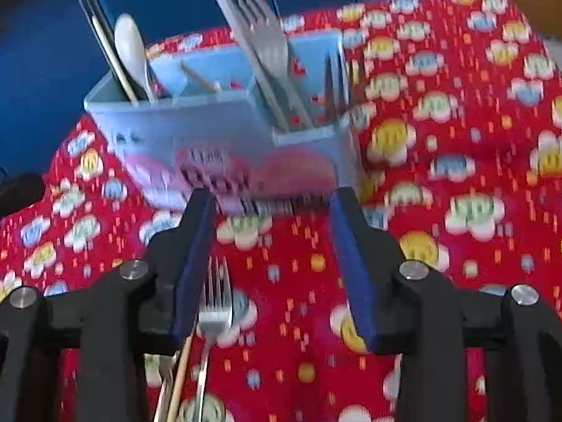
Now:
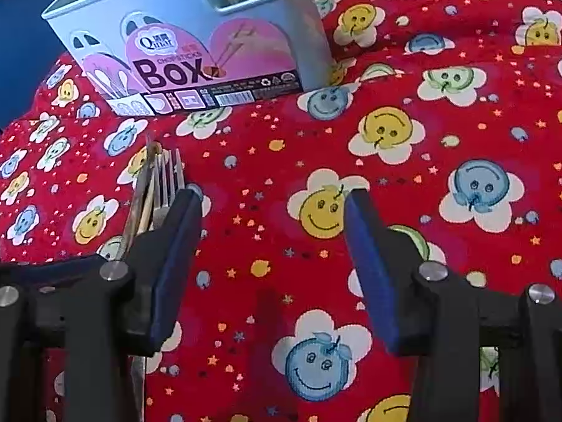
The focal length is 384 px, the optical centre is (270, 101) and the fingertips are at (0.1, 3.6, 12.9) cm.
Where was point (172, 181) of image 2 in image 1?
[219, 287]
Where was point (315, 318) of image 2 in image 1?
[355, 414]
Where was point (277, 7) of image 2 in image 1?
[330, 143]
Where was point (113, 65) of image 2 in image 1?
[158, 166]
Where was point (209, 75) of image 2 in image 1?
[255, 188]
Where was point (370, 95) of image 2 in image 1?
[403, 221]
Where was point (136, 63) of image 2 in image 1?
[183, 170]
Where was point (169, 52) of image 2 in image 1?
[219, 167]
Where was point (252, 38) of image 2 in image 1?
[302, 165]
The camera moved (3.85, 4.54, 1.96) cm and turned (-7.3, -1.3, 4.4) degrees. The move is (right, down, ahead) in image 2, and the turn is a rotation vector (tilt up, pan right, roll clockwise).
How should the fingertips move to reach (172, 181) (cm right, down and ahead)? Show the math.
Same point in image 1: (219, 287)
Lens distortion: large, but it mostly cancels out here
Corrected for the turn = (219, 287) rotated by (7.3, 1.3, -4.4) degrees = (242, 232)
Disparity in x = 242 − 172 = 70 px
Pixels from centre = 242 − 270 = -28 px
Depth = (focal length × move right − pixels from centre × move ahead) ÷ disparity = (384 × 3.85 − (-28) × 1.96) ÷ 70 = (1478.4 − (-54.88)) ÷ 70 = 1533.28 ÷ 70 = 21.9 cm
Right of the camera ≈ -5.8 cm
Down from the camera ≈ 4.7 cm
Offset = (right, down, depth) − fingertips = (-5.8, 4.7, 21.9) − (0.1, 3.6, 12.9) = (-5.9, 1.1, 9.0) cm
Is that point where the fingertips would close? no
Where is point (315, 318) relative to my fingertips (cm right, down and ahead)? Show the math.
Same point in image 1: (355, 414)
Lens distortion: too large to triangulate
Depth ≈ 13.9 cm
Right of the camera ≈ 1.9 cm
Down from the camera ≈ 8.9 cm
Offset = (right, down, depth) − fingertips = (1.9, 8.9, 13.9) − (0.1, 3.6, 12.9) = (1.8, 5.3, 1.0) cm
Is that point where the fingertips would close? no
